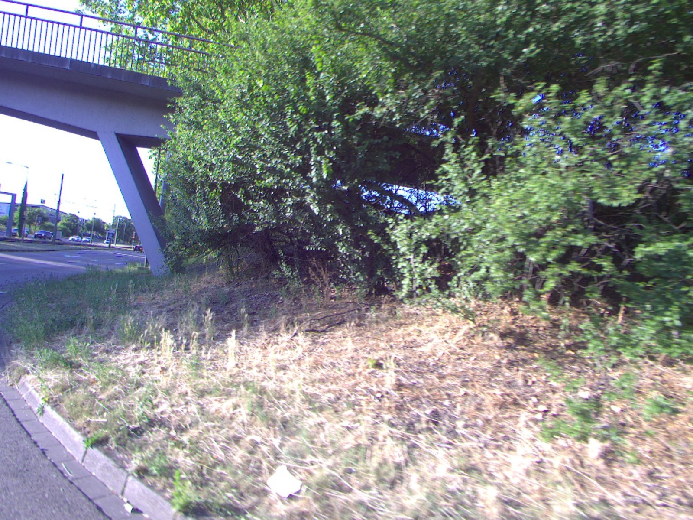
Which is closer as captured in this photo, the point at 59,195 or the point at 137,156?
the point at 137,156

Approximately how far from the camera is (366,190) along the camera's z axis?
585 centimetres

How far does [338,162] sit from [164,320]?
3454 millimetres

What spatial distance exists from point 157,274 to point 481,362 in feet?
34.3

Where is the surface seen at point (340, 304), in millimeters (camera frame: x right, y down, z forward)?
(-101, 669, 6682)

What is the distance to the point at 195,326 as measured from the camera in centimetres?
602

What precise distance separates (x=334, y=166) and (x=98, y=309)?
5.41 metres

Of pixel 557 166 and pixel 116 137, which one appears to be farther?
pixel 116 137

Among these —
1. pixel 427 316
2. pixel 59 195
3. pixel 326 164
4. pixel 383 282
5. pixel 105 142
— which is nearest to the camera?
pixel 326 164

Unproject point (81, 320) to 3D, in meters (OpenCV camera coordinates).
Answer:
(-3.92, 0.86, 6.13)

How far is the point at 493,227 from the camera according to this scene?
3.64 meters

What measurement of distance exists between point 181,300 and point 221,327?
2441mm

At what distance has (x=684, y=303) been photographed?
10.5 feet

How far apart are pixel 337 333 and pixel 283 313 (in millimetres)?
1148

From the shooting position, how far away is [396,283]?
6760mm

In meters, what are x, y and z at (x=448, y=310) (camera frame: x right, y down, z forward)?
(1.10, 0.54, 4.69)

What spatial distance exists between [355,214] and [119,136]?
33.6 feet

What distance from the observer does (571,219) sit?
3092 millimetres

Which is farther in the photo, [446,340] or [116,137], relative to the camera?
[116,137]

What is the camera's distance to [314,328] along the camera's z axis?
5.68 m

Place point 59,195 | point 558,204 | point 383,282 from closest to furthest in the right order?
point 558,204 < point 383,282 < point 59,195

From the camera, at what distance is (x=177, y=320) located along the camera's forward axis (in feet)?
21.7

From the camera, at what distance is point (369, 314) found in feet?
18.3
